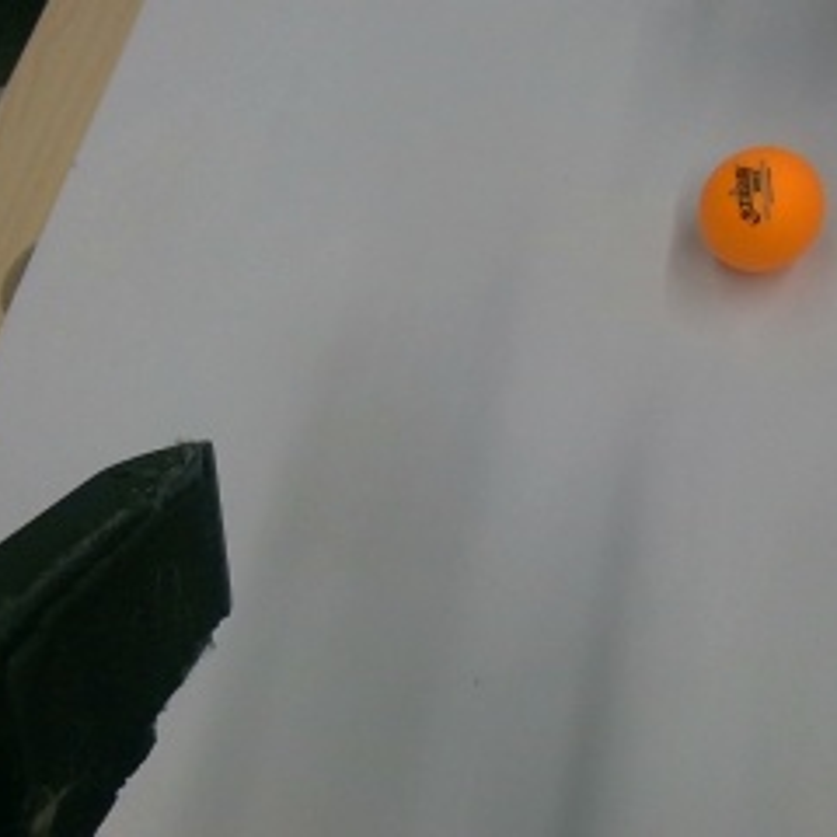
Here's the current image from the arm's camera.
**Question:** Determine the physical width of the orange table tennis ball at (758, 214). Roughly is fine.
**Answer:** 4 centimetres

